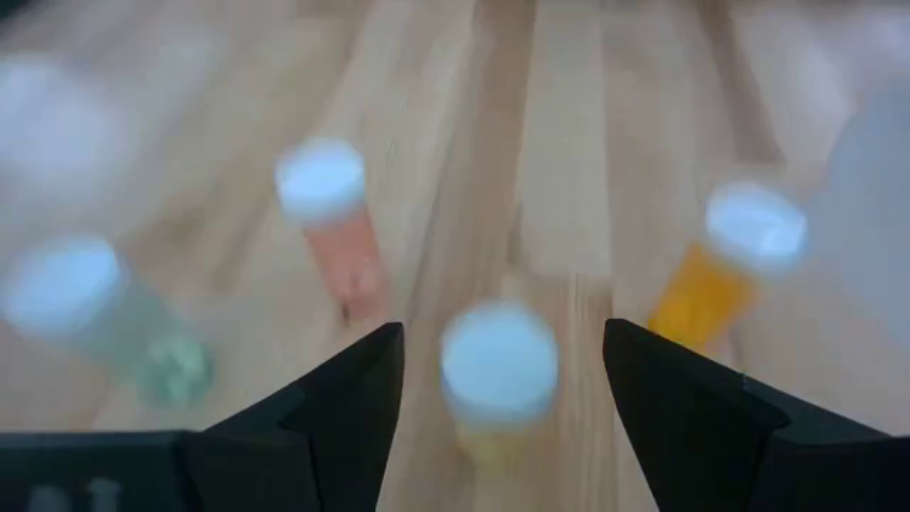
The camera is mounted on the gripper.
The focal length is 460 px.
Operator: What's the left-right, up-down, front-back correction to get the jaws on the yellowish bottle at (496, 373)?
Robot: left: 2 millimeters, down: 2 millimeters and back: 11 millimeters
